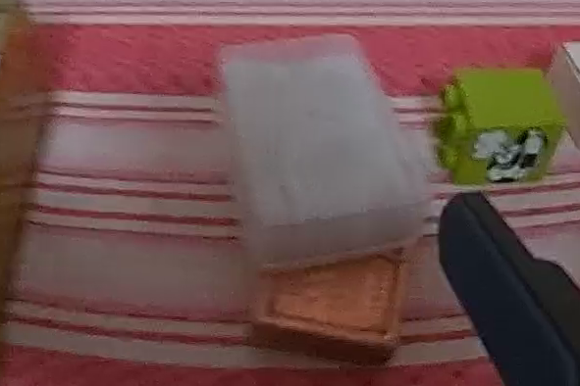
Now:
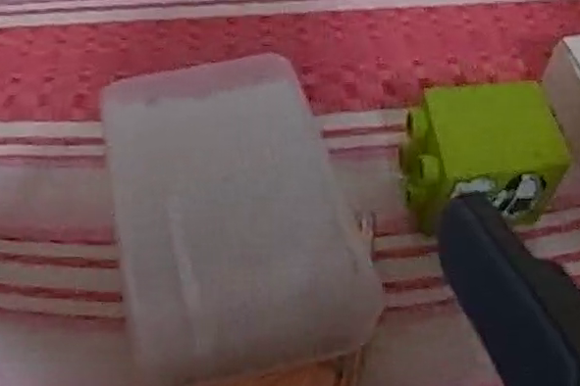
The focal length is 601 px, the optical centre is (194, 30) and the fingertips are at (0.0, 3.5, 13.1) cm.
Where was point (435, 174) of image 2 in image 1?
[463, 128]
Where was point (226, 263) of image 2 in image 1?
[313, 182]
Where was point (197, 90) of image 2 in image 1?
[289, 61]
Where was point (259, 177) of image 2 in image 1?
[339, 120]
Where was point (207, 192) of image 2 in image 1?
[299, 133]
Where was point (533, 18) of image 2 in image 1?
[542, 35]
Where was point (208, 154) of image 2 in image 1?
[301, 103]
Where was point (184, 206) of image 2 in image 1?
[281, 141]
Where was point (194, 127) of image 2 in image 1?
[290, 85]
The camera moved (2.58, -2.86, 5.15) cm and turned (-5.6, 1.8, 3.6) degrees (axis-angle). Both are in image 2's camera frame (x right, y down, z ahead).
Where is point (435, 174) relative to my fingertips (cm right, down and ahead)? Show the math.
In image 1: (463, 128)
Lens distortion: large, but it mostly cancels out here
With the camera's turn undone = (463, 128) rotated by (5.6, -1.8, -3.6) degrees = (442, 52)
Disparity in y = 52 - 174 = -122 px
Pixels from centre = 52 - 30 = 22 px
Depth = (focal length * move down - pixels from centre * move ahead) / disparity = (601 * (-2.86) - 22 * 5.15) / (-122) = (-1718.86 - 113.3) / (-122) = -1832.16 / (-122) = 15.0 cm
Right of the camera ≈ 6.5 cm
Down from the camera ≈ 3.9 cm
Offset = (right, down, depth) - fingertips = (6.5, 3.9, 15.0) - (0.0, 3.5, 13.1) = (6.5, 0.4, 1.9) cm
Between the fingers? no
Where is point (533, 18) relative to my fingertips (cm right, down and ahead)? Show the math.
In image 1: (542, 35)
Lens distortion: large, but it mostly cancels out here
With the camera's turn undone = (542, 35) rotated by (5.6, -1.8, -3.6) degrees = (517, -44)
Disparity in y = -44 - 18 = -62 px
Pixels from centre = -44 - 30 = -74 px
Depth = (focal length * move down - pixels from centre * move ahead) / disparity = (601 * (-2.86) - (-74) * 5.15) / (-62) = (-1718.86 - (-381.1)) / (-62) = -1337.76 / (-62) = 21.6 cm
Right of the camera ≈ 13.7 cm
Down from the camera ≈ -0.5 cm
Offset = (right, down, depth) - fingertips = (13.7, -0.5, 21.6) - (0.0, 3.5, 13.1) = (13.7, -4.0, 8.5) cm
Between the fingers? no
